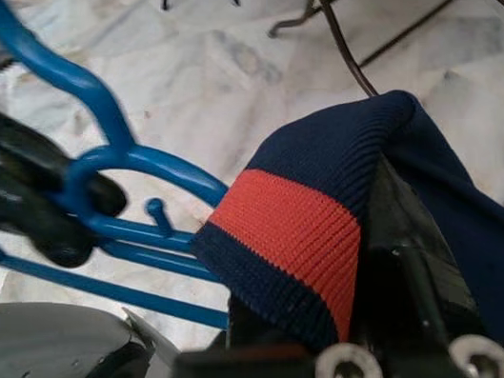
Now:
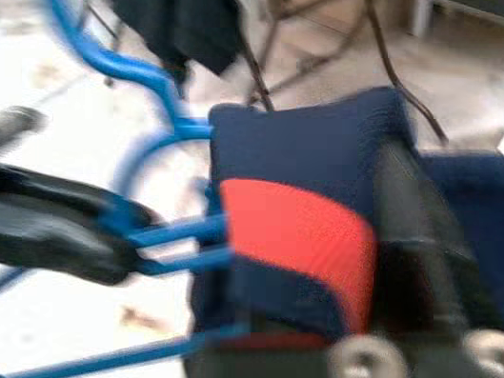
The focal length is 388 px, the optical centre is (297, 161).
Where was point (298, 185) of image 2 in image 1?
moved
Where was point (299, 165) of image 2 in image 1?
moved
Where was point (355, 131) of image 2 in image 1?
moved
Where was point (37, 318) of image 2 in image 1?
hidden
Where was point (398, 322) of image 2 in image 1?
on the gripper
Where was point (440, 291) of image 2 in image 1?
on the gripper
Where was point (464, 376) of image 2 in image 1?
on the gripper
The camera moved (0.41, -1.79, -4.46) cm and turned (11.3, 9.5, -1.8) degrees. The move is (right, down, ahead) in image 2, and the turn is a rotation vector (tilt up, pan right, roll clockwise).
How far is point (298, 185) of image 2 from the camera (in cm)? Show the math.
Same point in image 1: it moved, so can't triangulate
Estimated depth: about 7.0 cm
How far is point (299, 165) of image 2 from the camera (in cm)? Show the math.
Same point in image 1: it moved, so can't triangulate
Estimated depth: about 7.0 cm
